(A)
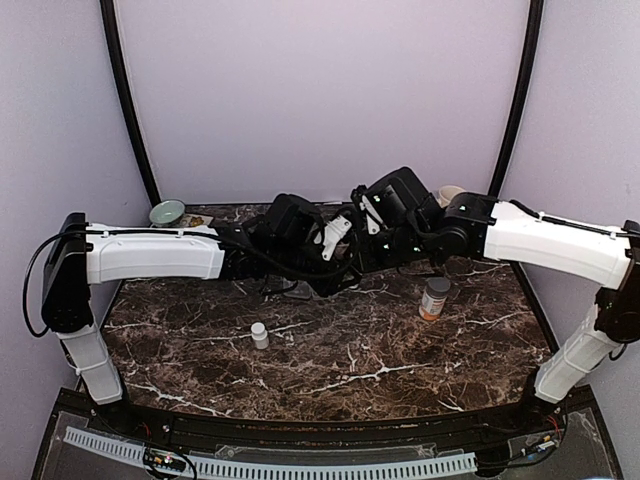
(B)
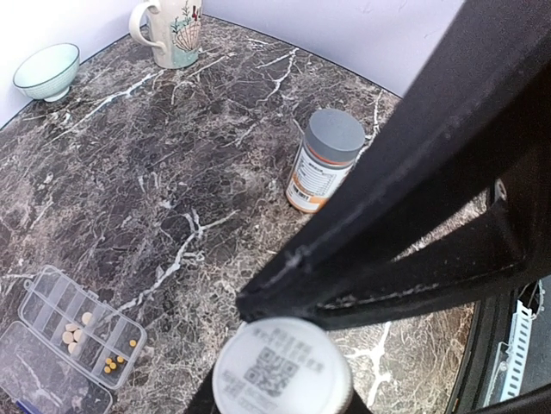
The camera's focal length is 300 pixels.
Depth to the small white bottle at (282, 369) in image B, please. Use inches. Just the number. 1.9
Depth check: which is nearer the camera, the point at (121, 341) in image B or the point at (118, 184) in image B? point at (121, 341) in image B
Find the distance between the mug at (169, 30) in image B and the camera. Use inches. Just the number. 13.8
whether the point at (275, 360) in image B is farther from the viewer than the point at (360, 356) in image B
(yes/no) No
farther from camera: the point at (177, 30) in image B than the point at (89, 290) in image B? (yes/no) Yes
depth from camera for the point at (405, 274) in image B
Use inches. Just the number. 2.2
